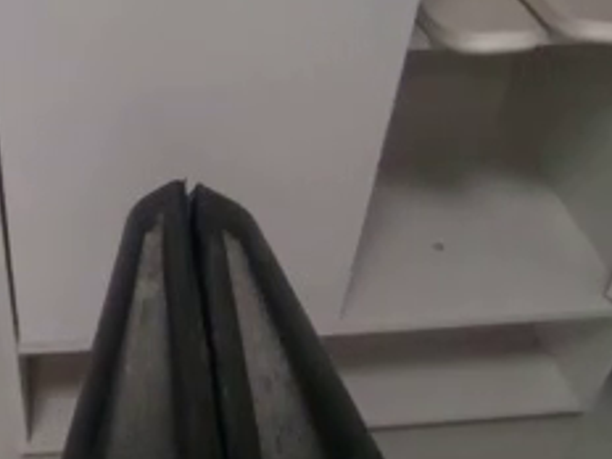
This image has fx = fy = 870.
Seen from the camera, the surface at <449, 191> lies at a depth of 0.826 m.
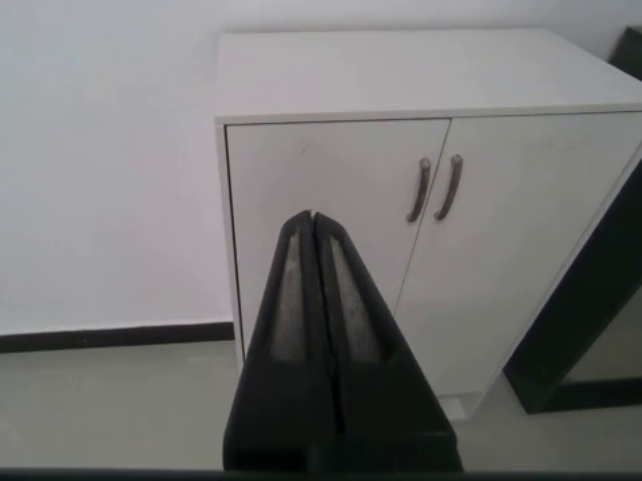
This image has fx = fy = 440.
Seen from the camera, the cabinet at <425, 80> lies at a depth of 0.521 m.
